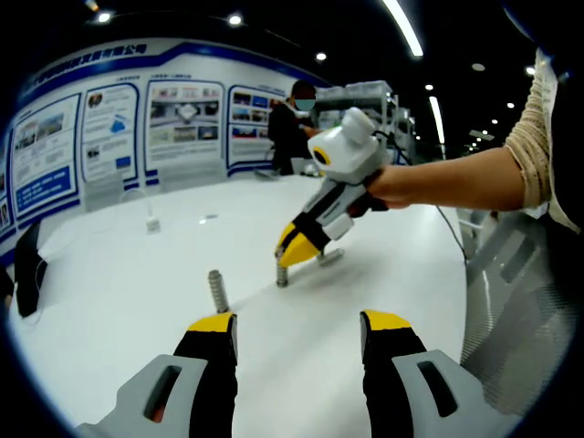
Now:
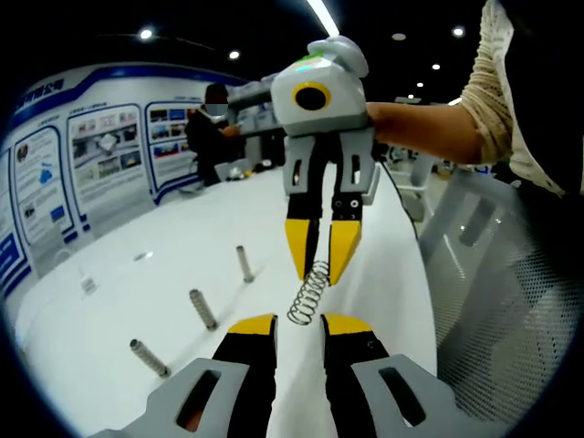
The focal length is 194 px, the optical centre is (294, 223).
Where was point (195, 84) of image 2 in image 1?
[280, 77]
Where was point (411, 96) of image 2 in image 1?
[485, 132]
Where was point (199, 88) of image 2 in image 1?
[284, 82]
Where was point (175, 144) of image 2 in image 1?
[254, 129]
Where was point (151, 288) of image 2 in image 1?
[221, 245]
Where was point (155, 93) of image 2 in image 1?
[240, 77]
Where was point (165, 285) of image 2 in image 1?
[237, 245]
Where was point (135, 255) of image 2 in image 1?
[204, 214]
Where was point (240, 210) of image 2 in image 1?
hidden
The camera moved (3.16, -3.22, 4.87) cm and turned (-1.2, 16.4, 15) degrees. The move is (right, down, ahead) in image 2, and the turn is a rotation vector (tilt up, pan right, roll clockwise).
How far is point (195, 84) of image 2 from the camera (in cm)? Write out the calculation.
In image 1: (280, 77)
Lens distortion: too large to triangulate
Estimated depth ≈ 198.2 cm
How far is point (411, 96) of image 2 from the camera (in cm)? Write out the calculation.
In image 1: (485, 132)
Lens distortion: too large to triangulate
Estimated depth ≈ 412.7 cm
